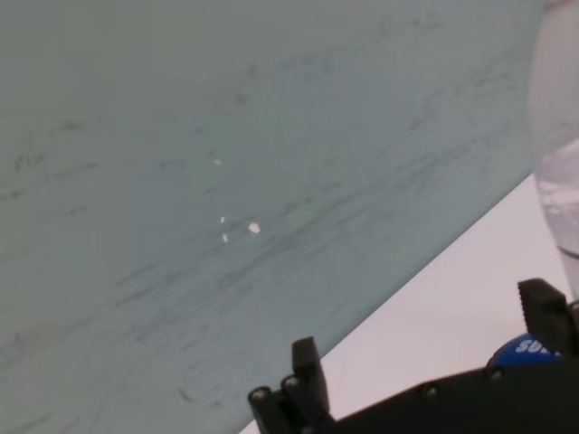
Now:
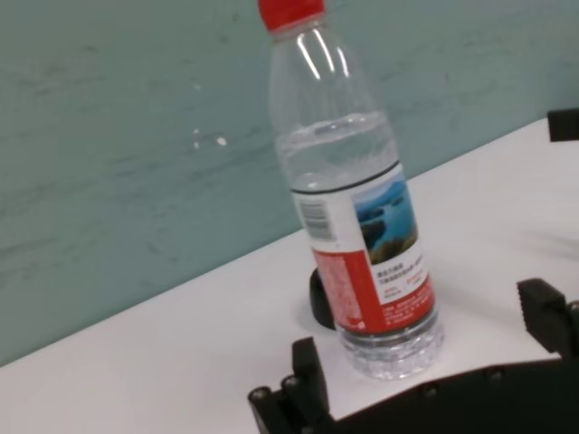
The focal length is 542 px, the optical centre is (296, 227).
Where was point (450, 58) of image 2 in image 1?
[468, 98]
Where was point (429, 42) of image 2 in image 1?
[447, 82]
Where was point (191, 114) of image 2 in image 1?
[213, 198]
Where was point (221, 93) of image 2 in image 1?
[245, 166]
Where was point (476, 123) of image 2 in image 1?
[502, 167]
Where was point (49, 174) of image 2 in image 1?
[28, 316]
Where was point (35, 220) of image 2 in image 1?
[14, 393]
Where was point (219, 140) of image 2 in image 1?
[251, 227]
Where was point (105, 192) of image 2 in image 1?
[113, 327]
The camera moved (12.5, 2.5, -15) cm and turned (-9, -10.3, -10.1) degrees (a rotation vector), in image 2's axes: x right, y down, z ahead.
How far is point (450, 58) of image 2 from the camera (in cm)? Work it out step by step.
In image 1: (468, 98)
Lens distortion: small
Without the rotation = (468, 98) rotated by (9, 10.3, 10.1) degrees = (627, 35)
Parallax in x = 627 − 450 = 177 px
Pixels from centre = 627 − 296 = 331 px
Depth = (focal length × move right − pixels from centre × move ahead) ÷ parallax = (542 × 12.5 − 331 × (-15)) ÷ 177 = (6775 − (-4965)) ÷ 177 = 11740 ÷ 177 = 66.3 cm
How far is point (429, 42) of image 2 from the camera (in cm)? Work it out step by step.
In image 1: (447, 82)
Lens distortion: small
Without the rotation = (447, 82) rotated by (9, 10.3, 10.1) degrees = (606, 13)
Parallax in x = 606 − 429 = 177 px
Pixels from centre = 606 − 296 = 310 px
Depth = (focal length × move right − pixels from centre × move ahead) ÷ parallax = (542 × 12.5 − 310 × (-15)) ÷ 177 = (6775 − (-4650)) ÷ 177 = 11425 ÷ 177 = 64.5 cm
